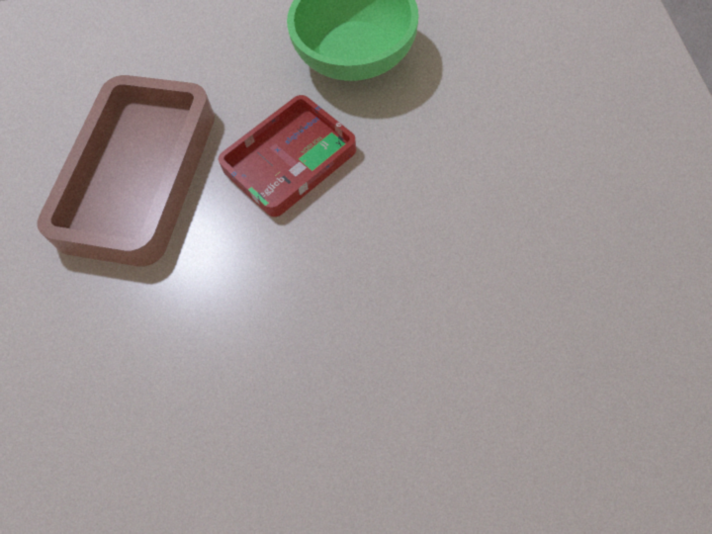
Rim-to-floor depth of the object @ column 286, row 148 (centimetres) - 1 centimetre
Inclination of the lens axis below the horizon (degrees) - 64 degrees
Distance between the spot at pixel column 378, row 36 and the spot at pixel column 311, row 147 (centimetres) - 11 centimetres
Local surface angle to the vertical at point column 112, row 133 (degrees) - 89 degrees
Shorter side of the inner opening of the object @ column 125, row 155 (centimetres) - 6 centimetres
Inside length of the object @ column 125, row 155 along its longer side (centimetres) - 12 centimetres
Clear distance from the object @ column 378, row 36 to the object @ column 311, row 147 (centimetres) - 2 centimetres
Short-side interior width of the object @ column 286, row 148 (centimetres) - 5 centimetres
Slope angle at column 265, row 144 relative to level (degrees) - 0 degrees
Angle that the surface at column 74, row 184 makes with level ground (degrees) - 89 degrees
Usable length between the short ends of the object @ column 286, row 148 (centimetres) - 7 centimetres
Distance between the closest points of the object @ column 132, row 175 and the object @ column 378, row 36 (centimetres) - 7 centimetres
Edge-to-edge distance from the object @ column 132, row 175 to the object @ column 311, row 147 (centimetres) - 2 centimetres
